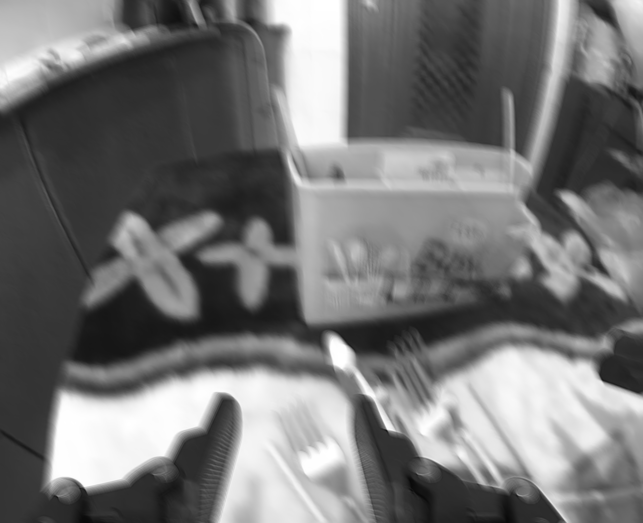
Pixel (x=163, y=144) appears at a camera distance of 76.7 cm.
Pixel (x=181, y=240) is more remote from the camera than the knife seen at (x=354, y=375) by 11.5 cm.
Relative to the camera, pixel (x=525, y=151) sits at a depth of 129.2 cm.
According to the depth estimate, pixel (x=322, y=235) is 19.6 cm from the camera.
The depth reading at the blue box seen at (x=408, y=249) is 20.7 cm.
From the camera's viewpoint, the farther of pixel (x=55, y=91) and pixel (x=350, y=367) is pixel (x=55, y=91).
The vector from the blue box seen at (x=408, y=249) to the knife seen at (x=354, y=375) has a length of 8.6 cm.
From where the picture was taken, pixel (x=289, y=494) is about 15.1 cm away.
